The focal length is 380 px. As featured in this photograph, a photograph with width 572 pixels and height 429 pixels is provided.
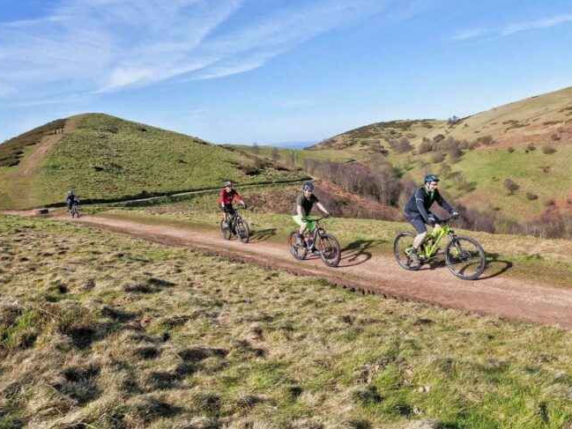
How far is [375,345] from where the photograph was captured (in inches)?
284

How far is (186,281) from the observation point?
42.8 feet

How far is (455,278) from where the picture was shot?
1234 centimetres

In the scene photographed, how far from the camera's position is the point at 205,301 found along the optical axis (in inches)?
409

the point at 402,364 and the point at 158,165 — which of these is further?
the point at 158,165

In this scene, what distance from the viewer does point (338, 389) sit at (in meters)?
5.83

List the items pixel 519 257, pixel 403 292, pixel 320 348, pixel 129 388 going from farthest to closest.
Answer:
pixel 519 257 > pixel 403 292 > pixel 320 348 > pixel 129 388

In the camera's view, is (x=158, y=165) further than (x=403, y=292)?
Yes

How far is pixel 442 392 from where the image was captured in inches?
217

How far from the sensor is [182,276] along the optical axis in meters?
13.8

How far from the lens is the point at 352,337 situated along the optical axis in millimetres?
7815

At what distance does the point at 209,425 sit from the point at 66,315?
15.6 feet

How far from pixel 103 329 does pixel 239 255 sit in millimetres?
10209

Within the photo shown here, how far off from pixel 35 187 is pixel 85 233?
40.4m

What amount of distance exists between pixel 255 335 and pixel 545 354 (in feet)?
18.2

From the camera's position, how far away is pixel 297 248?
54.6ft

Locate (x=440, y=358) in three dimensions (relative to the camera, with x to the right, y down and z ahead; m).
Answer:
(2.63, 2.45, 6.47)

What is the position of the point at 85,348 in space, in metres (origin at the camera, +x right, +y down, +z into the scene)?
(-3.67, 2.45, 7.05)

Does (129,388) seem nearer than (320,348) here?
Yes

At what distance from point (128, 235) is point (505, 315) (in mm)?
22076

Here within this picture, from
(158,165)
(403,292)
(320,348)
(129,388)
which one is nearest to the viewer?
(129,388)

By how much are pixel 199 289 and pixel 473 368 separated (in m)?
8.20

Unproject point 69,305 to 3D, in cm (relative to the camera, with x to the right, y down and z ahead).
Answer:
(-480, 201, 854)
